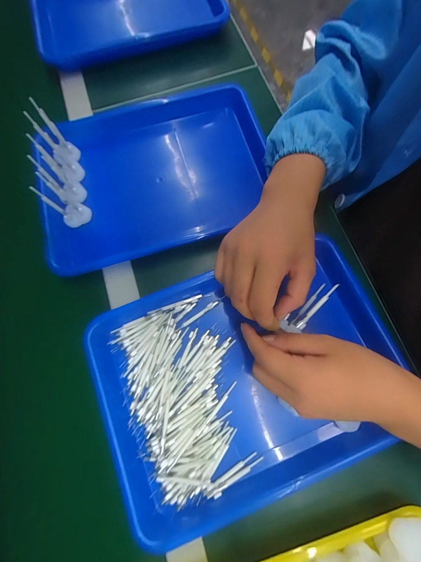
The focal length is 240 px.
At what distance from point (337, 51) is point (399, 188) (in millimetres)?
171

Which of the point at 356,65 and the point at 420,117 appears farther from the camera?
the point at 356,65

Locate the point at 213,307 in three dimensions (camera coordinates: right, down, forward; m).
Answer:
(0.004, 0.038, 0.313)

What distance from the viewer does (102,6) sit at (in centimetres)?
52.1

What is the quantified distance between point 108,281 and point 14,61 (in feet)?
3.94

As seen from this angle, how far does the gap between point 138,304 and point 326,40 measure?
1.246 feet

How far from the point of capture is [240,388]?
281mm

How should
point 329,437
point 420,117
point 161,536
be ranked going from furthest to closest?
point 329,437 → point 161,536 → point 420,117

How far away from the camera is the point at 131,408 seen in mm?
275

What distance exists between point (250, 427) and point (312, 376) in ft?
0.40

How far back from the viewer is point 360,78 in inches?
10.63

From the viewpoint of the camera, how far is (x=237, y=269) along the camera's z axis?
9.33 inches

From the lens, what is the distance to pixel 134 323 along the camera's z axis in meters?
0.31

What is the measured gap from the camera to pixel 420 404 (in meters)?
0.19

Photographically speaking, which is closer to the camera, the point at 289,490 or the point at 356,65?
the point at 289,490

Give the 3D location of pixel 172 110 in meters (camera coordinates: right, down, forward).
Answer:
(-0.060, -0.266, 0.409)

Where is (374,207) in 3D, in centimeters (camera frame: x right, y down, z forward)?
(19.3, -8.3, 28.7)

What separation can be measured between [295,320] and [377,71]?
10.81 inches

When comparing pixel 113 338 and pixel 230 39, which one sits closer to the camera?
pixel 113 338

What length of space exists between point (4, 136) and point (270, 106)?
4.172ft

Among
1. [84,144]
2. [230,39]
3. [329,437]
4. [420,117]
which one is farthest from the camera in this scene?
[230,39]

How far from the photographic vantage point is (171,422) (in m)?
0.27

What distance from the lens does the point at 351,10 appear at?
28.2cm
